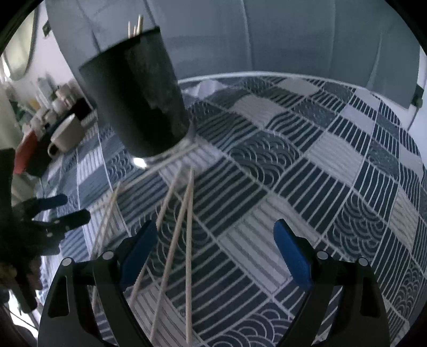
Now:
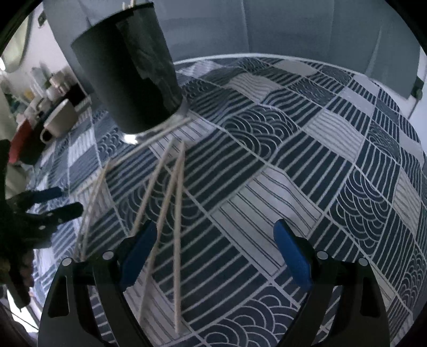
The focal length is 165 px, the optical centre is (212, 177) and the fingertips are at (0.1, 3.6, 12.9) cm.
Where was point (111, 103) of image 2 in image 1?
[121, 129]
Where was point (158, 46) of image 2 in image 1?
[165, 73]
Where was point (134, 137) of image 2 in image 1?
[144, 161]
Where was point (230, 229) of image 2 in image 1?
[236, 254]
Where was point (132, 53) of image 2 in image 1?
[140, 82]
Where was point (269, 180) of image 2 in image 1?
[271, 208]
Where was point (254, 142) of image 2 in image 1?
[258, 171]
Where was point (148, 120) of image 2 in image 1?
[157, 146]
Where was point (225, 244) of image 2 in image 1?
[232, 266]
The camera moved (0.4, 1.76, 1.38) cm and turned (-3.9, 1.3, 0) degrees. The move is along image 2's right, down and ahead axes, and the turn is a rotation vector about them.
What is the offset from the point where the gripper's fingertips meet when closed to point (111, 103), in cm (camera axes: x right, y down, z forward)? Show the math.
Same point in image 1: (121, 129)
Lens distortion: too large to triangulate
Depth: about 15.3 cm
Right of the camera: about -11.9 cm
Down from the camera: about -8.8 cm
From the fingertips = (right, down, depth) - fingertips = (-11.9, -8.8, 15.3) - (0.1, 3.6, 12.9) = (-12.0, -12.4, 2.4) cm
Between the fingers? no
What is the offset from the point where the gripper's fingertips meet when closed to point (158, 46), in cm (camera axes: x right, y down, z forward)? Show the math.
Same point in image 1: (165, 73)
Lens distortion: too large to triangulate
Depth: about 12.9 cm
Right of the camera: about -5.9 cm
Down from the camera: about -14.3 cm
From the fingertips = (right, down, depth) - fingertips = (-5.9, -14.3, 12.9) - (0.1, 3.6, 12.9) = (-6.0, -17.9, 0.0) cm
Between the fingers? no
